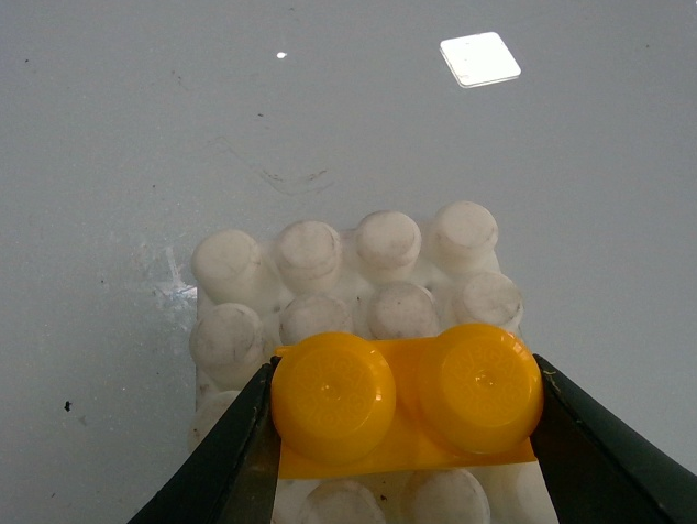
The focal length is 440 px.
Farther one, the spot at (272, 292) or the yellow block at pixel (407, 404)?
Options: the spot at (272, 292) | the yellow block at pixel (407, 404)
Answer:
the spot at (272, 292)
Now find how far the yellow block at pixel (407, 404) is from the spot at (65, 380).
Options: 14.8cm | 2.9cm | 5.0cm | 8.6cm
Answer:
14.8cm
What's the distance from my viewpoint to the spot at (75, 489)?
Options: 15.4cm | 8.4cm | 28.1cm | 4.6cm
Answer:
15.4cm
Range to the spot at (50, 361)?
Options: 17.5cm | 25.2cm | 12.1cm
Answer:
17.5cm
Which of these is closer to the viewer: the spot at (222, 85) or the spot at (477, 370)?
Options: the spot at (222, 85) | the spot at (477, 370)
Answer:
the spot at (477, 370)
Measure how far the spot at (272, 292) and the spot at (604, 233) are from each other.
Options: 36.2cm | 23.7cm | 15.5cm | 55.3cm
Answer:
15.5cm
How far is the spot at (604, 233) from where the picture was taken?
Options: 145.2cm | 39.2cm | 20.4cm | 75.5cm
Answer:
20.4cm
